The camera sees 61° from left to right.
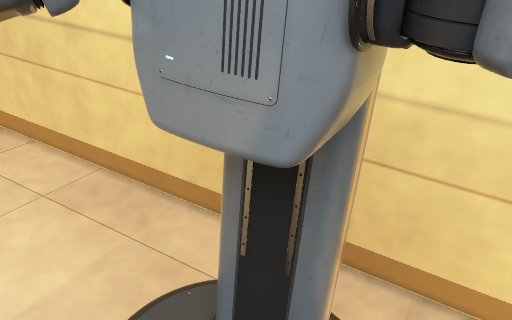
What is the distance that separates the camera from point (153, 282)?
1.45 metres

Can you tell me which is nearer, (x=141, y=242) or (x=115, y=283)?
(x=115, y=283)

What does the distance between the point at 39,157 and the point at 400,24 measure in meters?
2.14

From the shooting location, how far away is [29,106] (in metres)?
2.22

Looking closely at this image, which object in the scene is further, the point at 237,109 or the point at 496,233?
the point at 496,233

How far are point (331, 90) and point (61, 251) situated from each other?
4.646 feet

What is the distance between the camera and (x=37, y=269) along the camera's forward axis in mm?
1460

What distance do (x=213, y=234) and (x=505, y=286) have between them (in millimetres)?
1011

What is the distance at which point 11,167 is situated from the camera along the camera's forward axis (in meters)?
2.05

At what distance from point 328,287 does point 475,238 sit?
748 mm

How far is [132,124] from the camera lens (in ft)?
6.19

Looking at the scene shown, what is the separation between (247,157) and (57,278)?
120.5 centimetres

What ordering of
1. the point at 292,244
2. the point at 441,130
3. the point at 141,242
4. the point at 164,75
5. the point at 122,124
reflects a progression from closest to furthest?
the point at 164,75, the point at 292,244, the point at 441,130, the point at 141,242, the point at 122,124

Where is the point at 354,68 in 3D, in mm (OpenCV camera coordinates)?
(98, -91, 429)

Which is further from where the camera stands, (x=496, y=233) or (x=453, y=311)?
(x=453, y=311)

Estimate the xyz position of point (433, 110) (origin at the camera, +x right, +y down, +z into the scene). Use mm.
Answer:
(509, -142, 1241)

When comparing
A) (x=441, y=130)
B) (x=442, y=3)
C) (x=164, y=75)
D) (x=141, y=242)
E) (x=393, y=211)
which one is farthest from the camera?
(x=141, y=242)

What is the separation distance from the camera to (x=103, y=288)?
1.41 m

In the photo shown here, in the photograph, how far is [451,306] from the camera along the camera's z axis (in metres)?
1.44

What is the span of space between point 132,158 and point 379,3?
67.81 inches

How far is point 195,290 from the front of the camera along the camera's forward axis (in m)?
1.07

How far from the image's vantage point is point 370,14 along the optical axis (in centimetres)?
37.7

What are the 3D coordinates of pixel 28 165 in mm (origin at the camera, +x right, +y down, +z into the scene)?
(-1093, 26, 2078)
